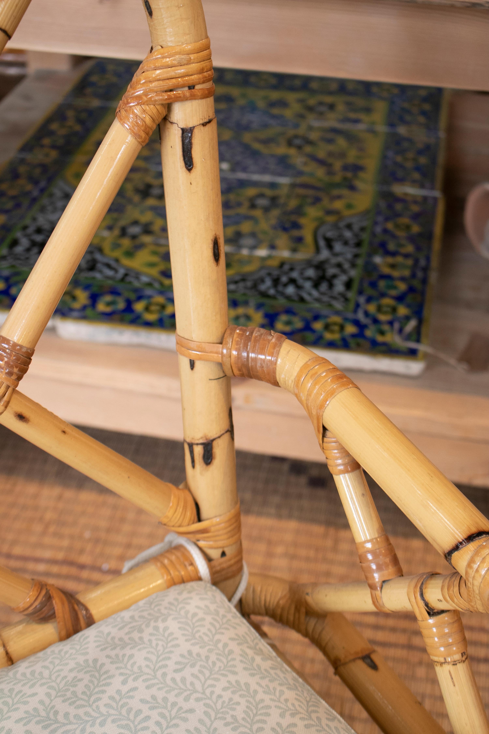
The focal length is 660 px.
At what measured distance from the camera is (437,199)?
1380mm

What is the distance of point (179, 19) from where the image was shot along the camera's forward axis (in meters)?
0.41

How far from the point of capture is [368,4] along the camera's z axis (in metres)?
0.60

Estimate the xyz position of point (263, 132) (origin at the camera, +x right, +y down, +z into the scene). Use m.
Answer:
(0.05, -0.57, 1.60)

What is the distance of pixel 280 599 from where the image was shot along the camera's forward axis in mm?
640

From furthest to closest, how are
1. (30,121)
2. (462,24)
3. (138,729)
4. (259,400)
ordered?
(30,121)
(259,400)
(462,24)
(138,729)

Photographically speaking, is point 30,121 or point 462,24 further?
point 30,121

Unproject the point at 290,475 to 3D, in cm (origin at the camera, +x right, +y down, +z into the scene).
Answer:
(9, 22, 132)

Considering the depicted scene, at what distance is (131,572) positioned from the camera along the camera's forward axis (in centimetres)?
57

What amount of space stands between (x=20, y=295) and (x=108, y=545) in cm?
84

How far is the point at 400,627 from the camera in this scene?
107 centimetres

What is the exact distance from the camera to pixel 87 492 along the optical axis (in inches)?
50.6

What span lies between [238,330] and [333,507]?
0.82 metres

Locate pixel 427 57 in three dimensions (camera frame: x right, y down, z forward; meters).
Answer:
(0.17, -0.29, 0.61)

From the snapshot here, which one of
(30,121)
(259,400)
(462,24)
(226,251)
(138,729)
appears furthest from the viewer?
(30,121)

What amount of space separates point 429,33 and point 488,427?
555 millimetres

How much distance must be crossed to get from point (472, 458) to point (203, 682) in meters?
0.68

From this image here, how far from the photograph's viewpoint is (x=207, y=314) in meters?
0.50

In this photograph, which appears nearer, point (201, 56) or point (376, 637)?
point (201, 56)

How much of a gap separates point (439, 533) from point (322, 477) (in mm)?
942

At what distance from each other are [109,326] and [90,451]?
0.58m

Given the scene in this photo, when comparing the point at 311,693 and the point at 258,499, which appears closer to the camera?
the point at 311,693

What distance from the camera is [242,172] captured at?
1.46m
